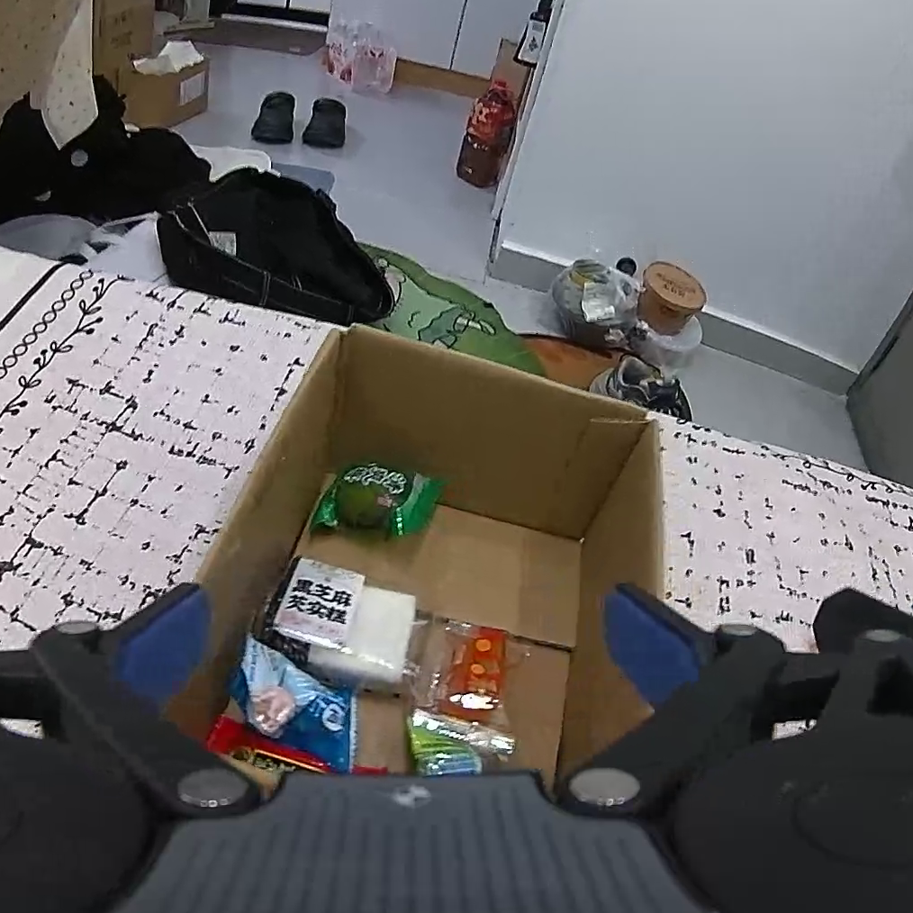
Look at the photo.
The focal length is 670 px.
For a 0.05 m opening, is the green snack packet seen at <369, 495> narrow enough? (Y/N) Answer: Y
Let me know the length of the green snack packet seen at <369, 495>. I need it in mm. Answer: 54 mm
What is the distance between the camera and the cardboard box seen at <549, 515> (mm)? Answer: 342 mm
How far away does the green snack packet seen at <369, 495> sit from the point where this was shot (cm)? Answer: 31.3 cm
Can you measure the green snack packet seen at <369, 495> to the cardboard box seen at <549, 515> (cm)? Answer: 9.7 cm
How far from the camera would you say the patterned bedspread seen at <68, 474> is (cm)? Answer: 33.2 cm
